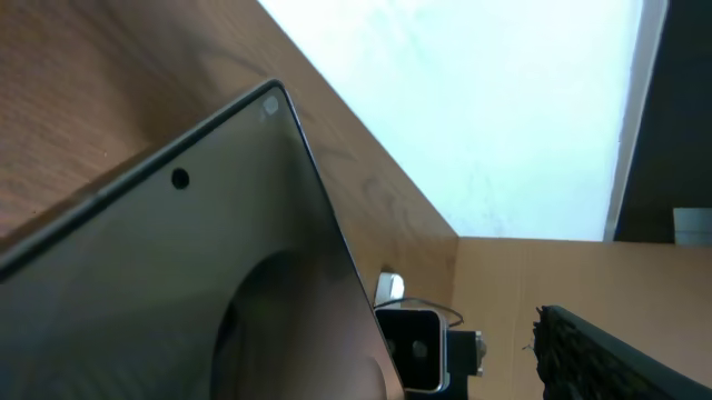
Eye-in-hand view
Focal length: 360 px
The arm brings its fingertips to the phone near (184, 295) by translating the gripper 1.1 inches left, 1.3 inches up and 1.0 inches back.
